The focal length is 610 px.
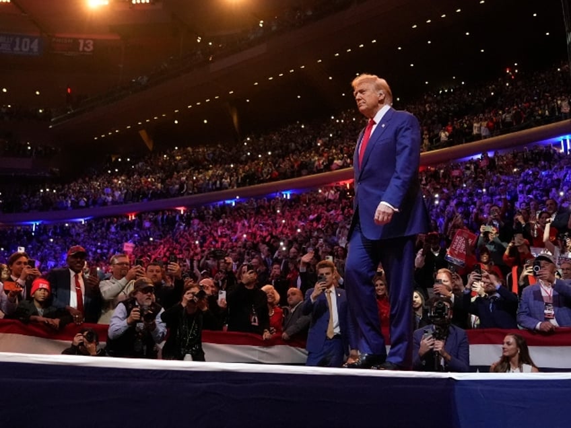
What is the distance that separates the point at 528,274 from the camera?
5.21m

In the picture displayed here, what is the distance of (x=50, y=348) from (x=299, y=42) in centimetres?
1666

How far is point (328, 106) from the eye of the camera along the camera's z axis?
24.0 metres

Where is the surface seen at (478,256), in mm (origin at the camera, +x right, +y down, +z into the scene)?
(2225, 493, 7090)

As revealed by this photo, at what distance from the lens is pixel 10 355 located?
1646 mm

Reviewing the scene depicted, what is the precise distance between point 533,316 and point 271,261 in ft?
22.7

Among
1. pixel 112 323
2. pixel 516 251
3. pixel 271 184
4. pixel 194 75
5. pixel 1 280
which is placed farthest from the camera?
pixel 194 75

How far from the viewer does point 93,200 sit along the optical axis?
77.9ft

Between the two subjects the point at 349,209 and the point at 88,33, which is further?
the point at 88,33

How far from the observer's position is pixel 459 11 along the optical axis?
17438 millimetres

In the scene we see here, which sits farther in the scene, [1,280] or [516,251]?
[516,251]

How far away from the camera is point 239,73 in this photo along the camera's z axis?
21.9 meters

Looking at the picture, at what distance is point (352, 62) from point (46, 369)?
66.3ft

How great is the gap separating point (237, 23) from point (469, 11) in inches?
441

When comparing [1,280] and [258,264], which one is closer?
[1,280]

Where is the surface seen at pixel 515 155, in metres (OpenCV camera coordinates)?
(4.80, -1.23, 12.84)

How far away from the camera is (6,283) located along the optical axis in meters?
4.75

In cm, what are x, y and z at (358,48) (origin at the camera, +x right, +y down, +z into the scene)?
(234, -532, 1970)

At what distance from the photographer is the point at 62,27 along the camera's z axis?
2731cm

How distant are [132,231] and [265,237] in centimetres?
947

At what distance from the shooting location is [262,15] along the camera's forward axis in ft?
80.2

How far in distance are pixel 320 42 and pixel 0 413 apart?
1900cm

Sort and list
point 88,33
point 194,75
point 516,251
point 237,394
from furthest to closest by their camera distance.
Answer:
point 88,33
point 194,75
point 516,251
point 237,394
